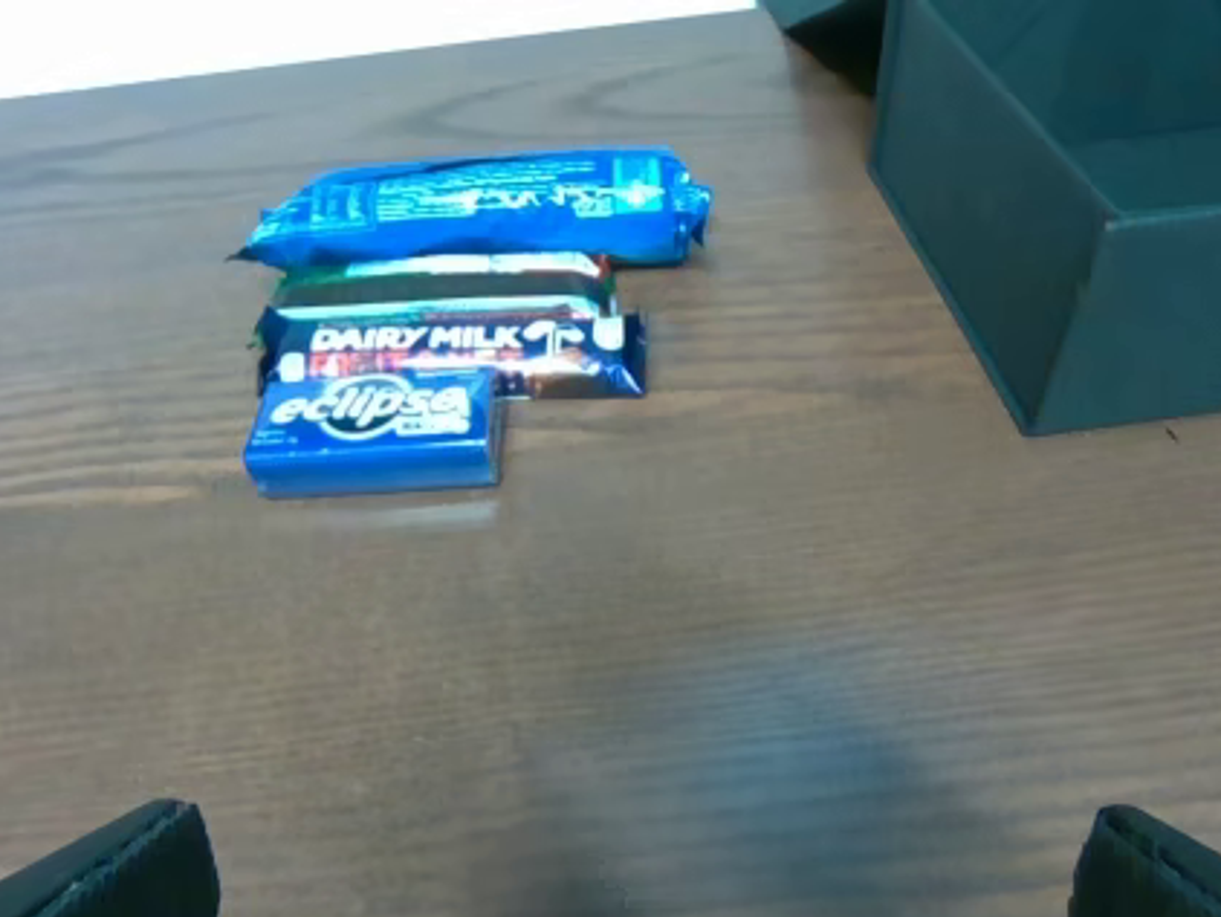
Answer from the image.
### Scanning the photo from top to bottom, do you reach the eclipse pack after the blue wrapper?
yes

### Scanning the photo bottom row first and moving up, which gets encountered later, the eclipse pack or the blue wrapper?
the blue wrapper

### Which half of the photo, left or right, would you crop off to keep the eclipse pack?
right

